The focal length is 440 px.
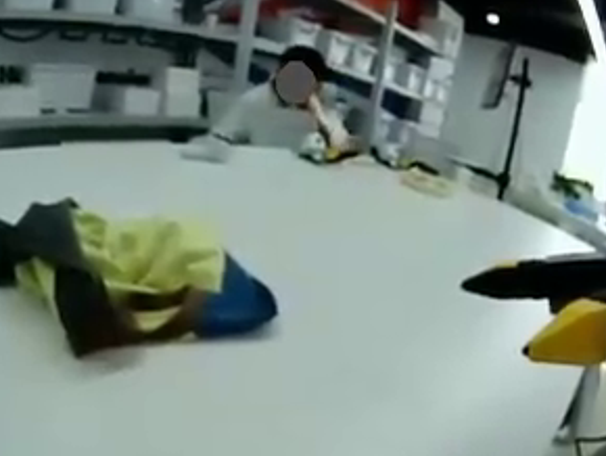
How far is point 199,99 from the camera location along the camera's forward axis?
261.2cm

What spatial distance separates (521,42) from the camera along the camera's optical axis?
17.052 ft

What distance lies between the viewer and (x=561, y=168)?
16.406ft

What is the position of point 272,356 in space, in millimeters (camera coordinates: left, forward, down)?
(24, 367, 109)

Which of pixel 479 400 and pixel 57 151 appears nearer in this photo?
pixel 479 400

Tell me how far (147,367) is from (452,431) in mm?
253

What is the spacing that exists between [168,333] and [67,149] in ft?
2.85

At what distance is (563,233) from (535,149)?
13.744ft

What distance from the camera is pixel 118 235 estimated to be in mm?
433

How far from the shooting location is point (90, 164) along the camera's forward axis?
2.907ft

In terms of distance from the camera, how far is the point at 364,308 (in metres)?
0.50

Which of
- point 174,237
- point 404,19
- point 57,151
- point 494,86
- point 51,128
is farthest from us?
point 404,19

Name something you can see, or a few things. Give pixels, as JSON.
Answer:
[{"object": "seated person", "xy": [295, 107]}]

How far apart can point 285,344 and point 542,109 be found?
598.9 centimetres

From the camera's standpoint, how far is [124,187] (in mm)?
757

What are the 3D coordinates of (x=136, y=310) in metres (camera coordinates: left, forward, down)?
(0.145, 0.366, 0.071)

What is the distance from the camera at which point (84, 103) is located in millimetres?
2248

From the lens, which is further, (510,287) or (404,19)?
(404,19)
